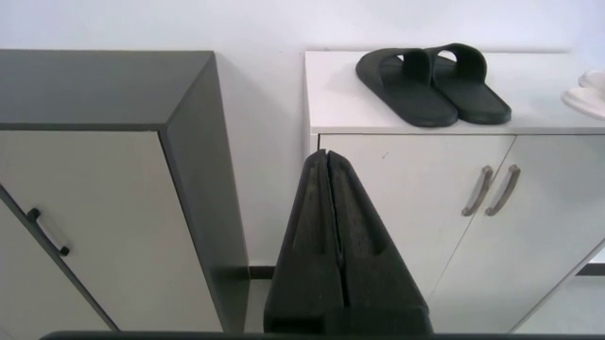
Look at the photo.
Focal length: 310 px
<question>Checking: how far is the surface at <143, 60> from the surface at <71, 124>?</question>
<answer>Roughly 18.4 cm</answer>
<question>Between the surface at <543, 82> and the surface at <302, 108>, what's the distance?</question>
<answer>Roughly 38.1 cm</answer>
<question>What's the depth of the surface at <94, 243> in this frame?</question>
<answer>Roughly 48.9 cm</answer>
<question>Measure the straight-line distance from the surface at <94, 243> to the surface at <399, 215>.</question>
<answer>Roughly 47.9 cm</answer>
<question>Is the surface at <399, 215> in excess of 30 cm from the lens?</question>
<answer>Yes</answer>
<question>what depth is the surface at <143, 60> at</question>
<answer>Roughly 48.6 cm</answer>
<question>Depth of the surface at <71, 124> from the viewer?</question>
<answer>Roughly 35.0 cm</answer>
